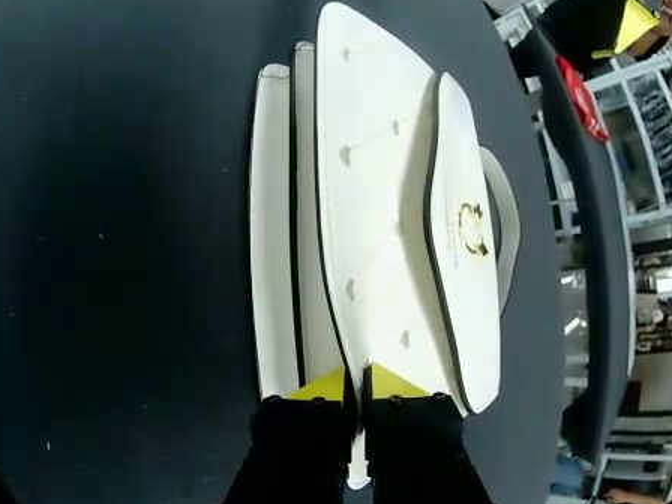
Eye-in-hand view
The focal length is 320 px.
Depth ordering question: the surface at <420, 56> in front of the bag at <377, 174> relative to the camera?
No

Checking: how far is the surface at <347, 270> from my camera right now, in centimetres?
Around 10.5 cm

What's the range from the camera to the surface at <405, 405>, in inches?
Around 3.0 in

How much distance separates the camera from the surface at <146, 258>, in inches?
Around 4.6 in

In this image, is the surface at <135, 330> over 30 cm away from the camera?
No

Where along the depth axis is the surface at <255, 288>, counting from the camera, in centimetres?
Around 14.2 cm

